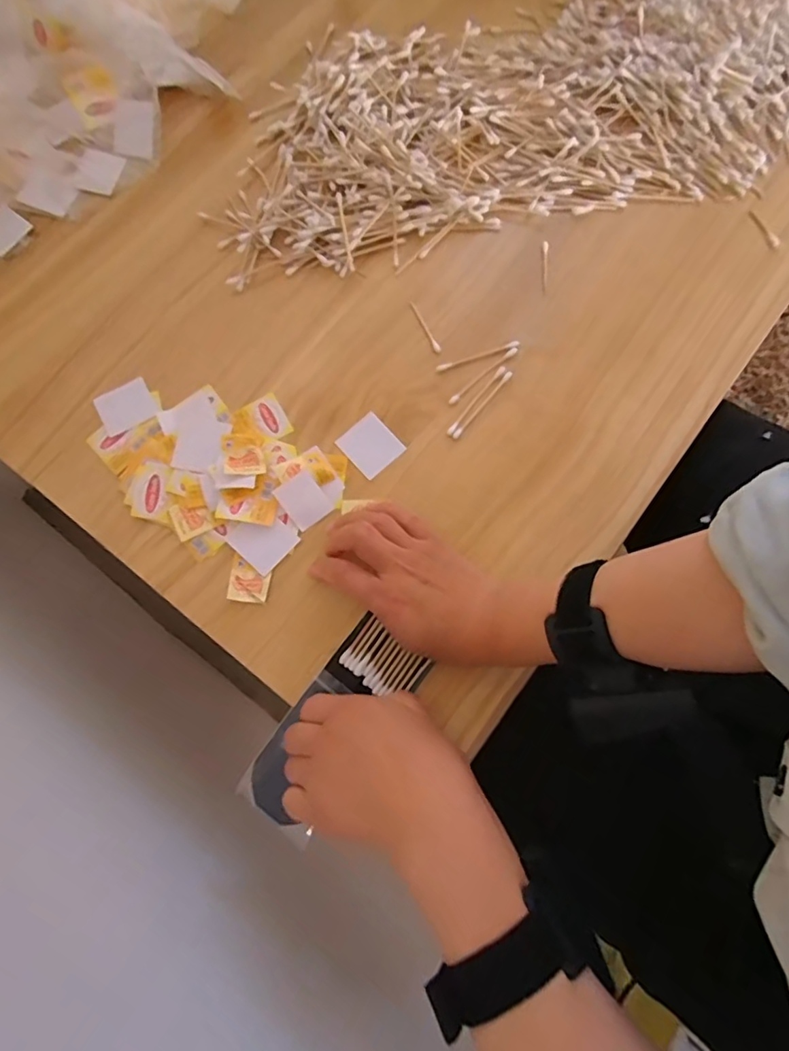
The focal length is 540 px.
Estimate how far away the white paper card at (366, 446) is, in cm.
41.6
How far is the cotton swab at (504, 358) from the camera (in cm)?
42.6
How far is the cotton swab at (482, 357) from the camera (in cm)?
42.9
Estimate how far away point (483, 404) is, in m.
0.416
